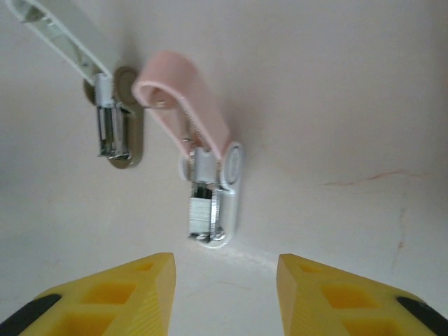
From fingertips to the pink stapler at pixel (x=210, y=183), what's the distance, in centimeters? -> about 5.8cm
